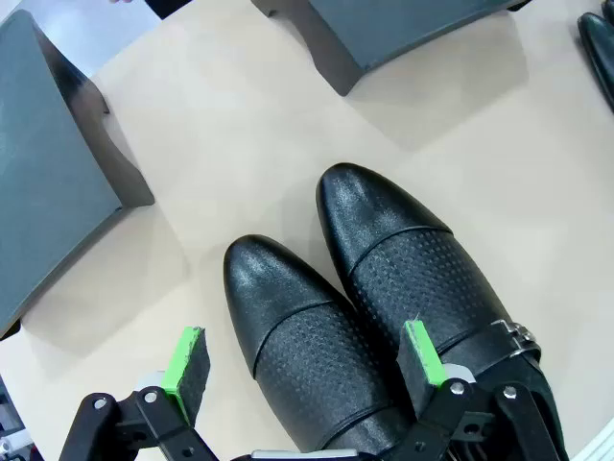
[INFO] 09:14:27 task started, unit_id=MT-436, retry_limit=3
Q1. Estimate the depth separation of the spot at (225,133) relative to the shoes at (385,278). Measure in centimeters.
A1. 7.4

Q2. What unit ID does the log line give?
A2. MT-436

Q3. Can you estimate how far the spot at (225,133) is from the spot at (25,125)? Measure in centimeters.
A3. 17.2

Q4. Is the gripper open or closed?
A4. Open

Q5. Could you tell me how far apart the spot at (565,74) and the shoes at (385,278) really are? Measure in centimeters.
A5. 28.8

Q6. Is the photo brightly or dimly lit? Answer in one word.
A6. Brightly

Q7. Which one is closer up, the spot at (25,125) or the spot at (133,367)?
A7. spot at (25,125)

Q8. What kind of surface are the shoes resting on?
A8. A smooth, light beige surface

